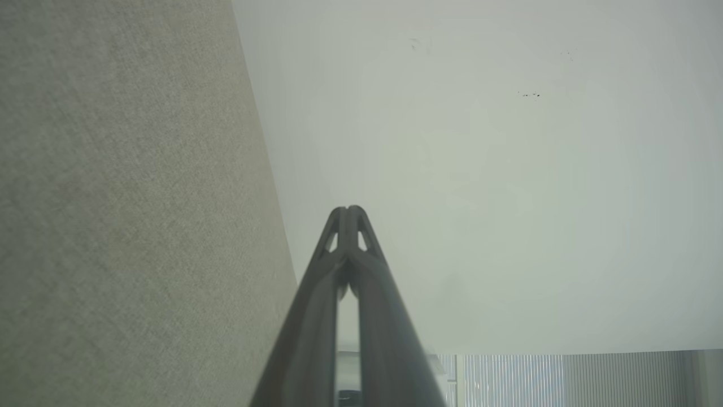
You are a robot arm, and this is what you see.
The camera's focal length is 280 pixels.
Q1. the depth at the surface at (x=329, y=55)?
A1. around 521 millimeters

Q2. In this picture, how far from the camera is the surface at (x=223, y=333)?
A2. around 254 millimeters

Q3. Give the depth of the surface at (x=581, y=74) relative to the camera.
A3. around 503 millimeters

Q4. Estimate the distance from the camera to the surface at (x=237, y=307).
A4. around 280 millimeters

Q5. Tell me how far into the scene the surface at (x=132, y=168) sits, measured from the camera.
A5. around 157 millimeters

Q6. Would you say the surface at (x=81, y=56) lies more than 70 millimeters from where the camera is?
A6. yes

